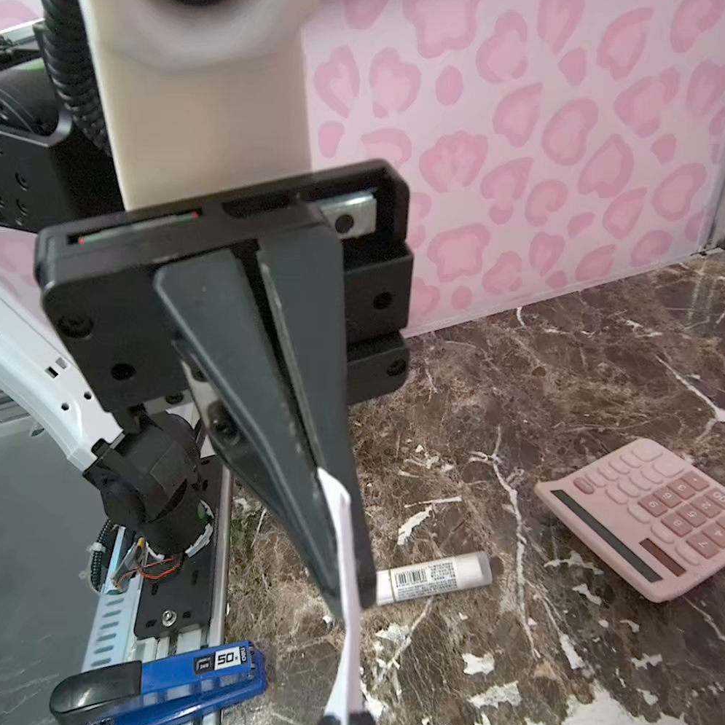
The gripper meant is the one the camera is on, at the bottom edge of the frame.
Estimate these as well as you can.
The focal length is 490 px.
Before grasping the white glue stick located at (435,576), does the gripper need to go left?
No
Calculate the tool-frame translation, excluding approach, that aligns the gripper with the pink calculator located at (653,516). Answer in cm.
Right 25.5 cm; down 15.6 cm
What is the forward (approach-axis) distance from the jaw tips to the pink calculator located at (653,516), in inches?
10.1 in
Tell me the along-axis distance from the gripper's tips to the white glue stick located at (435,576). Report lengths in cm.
24.1 cm
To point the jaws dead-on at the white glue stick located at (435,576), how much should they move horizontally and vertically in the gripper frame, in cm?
Right 7.8 cm; down 19.9 cm
